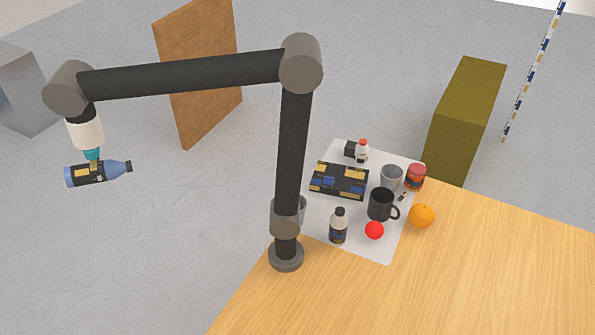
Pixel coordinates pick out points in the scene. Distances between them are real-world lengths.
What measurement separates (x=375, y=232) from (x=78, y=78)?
3.021 ft

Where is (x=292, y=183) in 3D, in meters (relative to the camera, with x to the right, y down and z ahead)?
(-0.011, 0.038, 1.008)

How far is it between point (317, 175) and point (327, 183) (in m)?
0.052

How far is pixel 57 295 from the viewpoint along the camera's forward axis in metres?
2.169

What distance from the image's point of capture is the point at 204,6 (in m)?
2.642

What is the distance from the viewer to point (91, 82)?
0.821 metres

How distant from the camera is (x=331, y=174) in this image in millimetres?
1503

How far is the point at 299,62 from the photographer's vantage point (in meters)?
0.765

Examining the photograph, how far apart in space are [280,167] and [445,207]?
72.3 centimetres

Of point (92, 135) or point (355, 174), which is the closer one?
point (92, 135)

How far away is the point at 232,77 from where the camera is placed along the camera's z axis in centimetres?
80.3

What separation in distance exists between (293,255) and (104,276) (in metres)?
1.508

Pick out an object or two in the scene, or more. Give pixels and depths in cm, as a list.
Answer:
- block (350, 149): 158.9 cm
- cup (391, 173): 148.4 cm
- bottle (88, 177): 98.9 cm
- book (339, 180): 148.0 cm

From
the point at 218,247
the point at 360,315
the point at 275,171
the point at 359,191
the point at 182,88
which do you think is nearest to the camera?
the point at 182,88

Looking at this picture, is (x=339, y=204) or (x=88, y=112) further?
(x=339, y=204)

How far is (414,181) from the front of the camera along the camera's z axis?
144.3 cm

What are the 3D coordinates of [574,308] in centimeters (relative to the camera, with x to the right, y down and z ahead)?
(76.4, 38.8, 117.4)

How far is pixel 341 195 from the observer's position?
1457 millimetres
